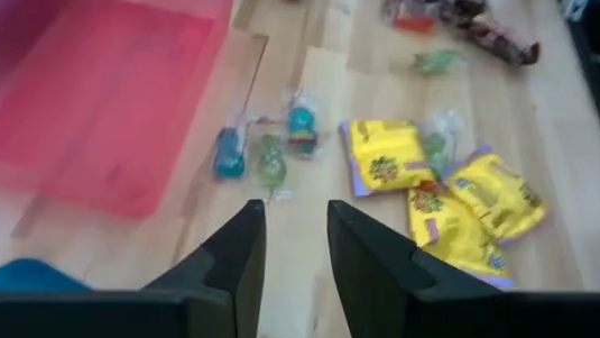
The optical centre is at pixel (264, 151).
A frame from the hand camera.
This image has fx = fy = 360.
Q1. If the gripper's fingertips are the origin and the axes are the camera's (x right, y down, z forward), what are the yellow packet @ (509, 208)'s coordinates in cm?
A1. 19.0, 2.7, 18.4

